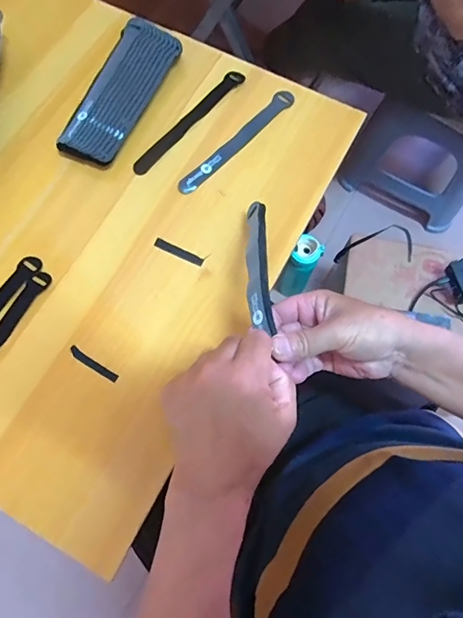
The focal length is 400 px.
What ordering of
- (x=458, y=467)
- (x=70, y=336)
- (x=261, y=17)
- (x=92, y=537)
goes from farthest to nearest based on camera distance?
(x=261, y=17), (x=70, y=336), (x=92, y=537), (x=458, y=467)

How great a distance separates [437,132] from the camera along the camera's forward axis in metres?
0.811

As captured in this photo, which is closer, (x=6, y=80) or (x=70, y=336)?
(x=70, y=336)

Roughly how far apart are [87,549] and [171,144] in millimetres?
459

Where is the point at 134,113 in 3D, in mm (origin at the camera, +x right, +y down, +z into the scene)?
(-121, -243, 499)

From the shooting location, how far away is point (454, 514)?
0.853ft

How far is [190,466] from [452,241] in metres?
1.345

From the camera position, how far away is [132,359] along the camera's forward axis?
0.430 m

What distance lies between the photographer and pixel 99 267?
1.499ft

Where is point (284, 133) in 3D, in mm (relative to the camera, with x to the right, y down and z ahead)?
(69, -227, 521)

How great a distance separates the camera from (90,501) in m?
0.386

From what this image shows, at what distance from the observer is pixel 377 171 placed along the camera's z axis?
97.5 centimetres

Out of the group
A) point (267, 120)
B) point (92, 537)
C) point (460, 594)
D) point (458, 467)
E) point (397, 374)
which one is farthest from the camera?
point (267, 120)

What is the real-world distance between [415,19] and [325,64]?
227 millimetres

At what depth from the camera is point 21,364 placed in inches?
16.62

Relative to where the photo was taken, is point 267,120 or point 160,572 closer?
point 160,572

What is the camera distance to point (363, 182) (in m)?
1.019

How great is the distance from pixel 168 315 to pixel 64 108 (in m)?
0.331

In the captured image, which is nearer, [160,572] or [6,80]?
[160,572]

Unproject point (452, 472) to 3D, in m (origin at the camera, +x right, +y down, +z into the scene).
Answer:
(0.164, 0.121, 0.297)

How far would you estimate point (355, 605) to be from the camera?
0.261 meters

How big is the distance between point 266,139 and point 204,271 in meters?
0.200

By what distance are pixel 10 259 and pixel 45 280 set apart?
51mm
